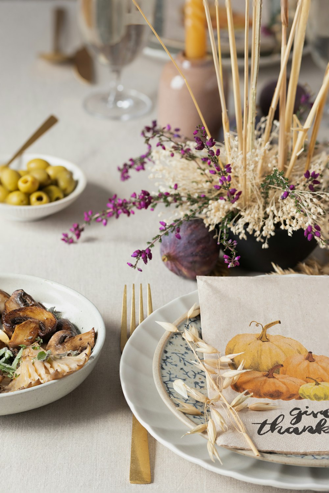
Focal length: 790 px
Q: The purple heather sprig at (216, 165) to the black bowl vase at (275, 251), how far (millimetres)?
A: Looks like 108 mm.
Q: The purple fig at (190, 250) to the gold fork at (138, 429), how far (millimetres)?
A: Looks like 211 mm.
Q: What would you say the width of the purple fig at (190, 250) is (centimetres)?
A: Maybe 5.7 cm.
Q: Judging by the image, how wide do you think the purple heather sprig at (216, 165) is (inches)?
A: Around 0.9 in across.
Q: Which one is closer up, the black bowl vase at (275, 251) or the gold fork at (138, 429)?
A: Closer: the gold fork
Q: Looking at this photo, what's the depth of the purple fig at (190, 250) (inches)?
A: It's 31.9 in away.
